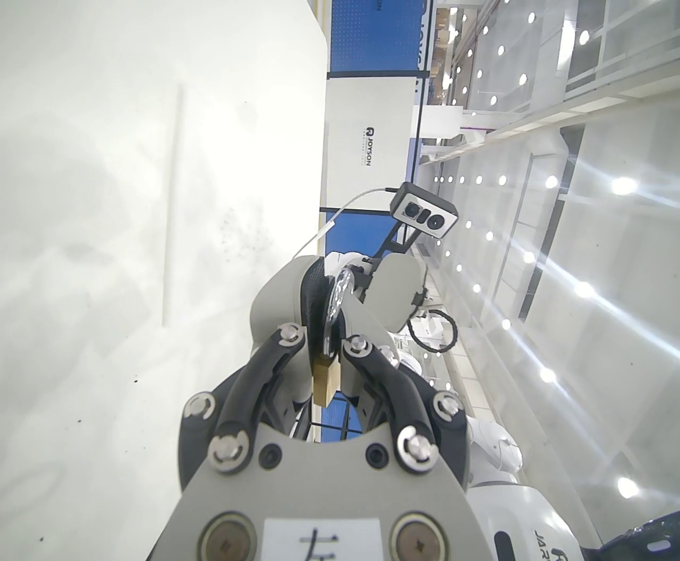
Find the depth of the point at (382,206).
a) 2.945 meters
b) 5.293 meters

a) 2.945 meters

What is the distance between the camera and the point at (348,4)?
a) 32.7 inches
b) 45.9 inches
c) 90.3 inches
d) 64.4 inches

c) 90.3 inches

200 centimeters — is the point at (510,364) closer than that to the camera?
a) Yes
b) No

b) No

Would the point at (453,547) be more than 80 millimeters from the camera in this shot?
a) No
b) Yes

a) No

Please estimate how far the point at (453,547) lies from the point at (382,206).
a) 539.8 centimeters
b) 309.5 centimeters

b) 309.5 centimeters

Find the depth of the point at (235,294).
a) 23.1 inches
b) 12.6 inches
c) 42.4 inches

b) 12.6 inches

